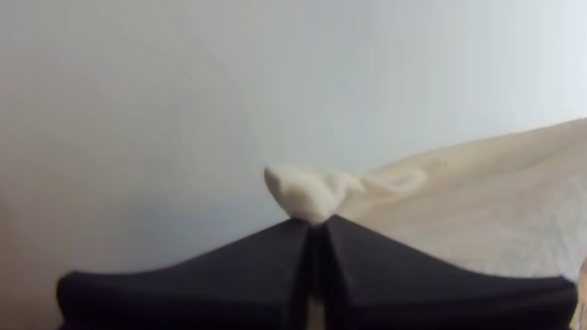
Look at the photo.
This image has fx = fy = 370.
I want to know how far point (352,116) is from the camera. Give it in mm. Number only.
605
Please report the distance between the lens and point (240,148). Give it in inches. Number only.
23.0
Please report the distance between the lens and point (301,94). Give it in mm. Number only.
568
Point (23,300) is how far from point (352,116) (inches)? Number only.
31.3
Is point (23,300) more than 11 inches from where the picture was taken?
yes
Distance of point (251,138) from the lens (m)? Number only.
0.581
